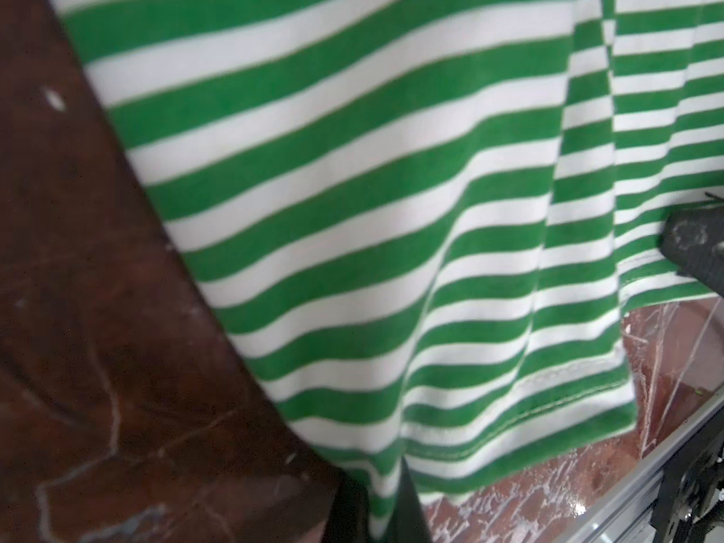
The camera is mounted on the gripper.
(1) Please verify whether the lens is less than 2 inches from the surface at (x=262, y=450). Format: JSON
Solution: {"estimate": false}
(2) Which of the surface at (x=687, y=141) or the surface at (x=468, y=140) is the shorter distance from the camera? Format: JSON
Solution: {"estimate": "surface at (x=468, y=140)"}
(3) Which sits closer to the camera, the surface at (x=352, y=92) or the surface at (x=579, y=480), in this frame? Format: JSON
Solution: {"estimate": "surface at (x=352, y=92)"}
(4) Estimate the distance from the camera to the surface at (x=255, y=486). (in inches) Format: JSON
Solution: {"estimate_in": 3.3}
(5) Depth to the surface at (x=599, y=67), please. (in inches) Format: JSON
Solution: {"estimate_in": 3.0}
